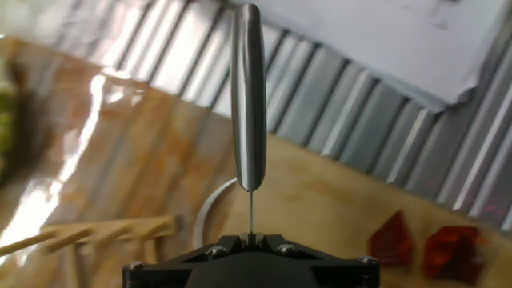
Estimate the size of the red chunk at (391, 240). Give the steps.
True span ≈ 5.0 cm
Endpoints: (391, 218), (391, 266)
Apparent span = 266 - 218 = 48 px
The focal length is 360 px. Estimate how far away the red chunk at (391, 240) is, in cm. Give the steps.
Distance from the camera = focal length · true span / apparent span = 360 · 5.0 / 48 = 37.5 cm
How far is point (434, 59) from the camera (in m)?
0.41
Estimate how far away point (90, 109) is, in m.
0.43
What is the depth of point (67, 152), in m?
0.43
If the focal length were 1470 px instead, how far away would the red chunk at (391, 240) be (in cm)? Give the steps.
Distance from the camera = focal length · true span / apparent span = 1470 · 5.0 / 48 = 153.1 cm
